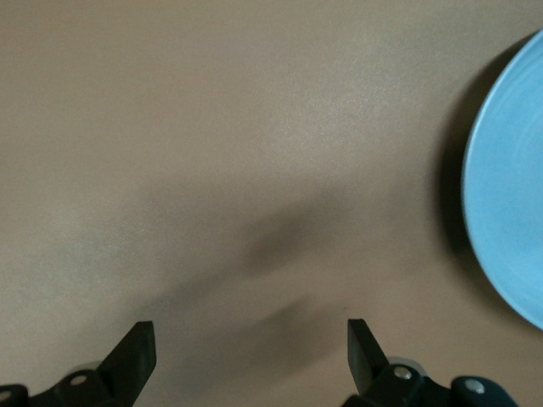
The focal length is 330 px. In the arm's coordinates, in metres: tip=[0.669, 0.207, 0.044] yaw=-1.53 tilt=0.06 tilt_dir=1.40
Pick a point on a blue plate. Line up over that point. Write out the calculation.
Blue plate: at (502, 177)
Where the gripper would land: (260, 289)
Offset right in the picture ~ 0.147 m
Offset up in the picture ~ 0.070 m
Picture right, in the arm's axes = (cos(yaw), sin(yaw)) = (cos(-1.53), sin(-1.53)) = (0.041, -0.999)
Picture up, in the arm's axes = (-sin(yaw), cos(yaw)) = (0.999, 0.041)
Move = offset right * picture right + offset up * picture up = 0.147 * (0.041, -0.999) + 0.070 * (0.999, 0.041) = (0.076, -0.144) m
Goal = tip + move = (0.669, 0.207) + (0.076, -0.144) = (0.745, 0.063) m
Distance to move = sqrt(0.076**2 + (-0.144)**2) = 0.163 m
Lined up before moving (within 0.02 m)? 0.163 >= 0.02, so no
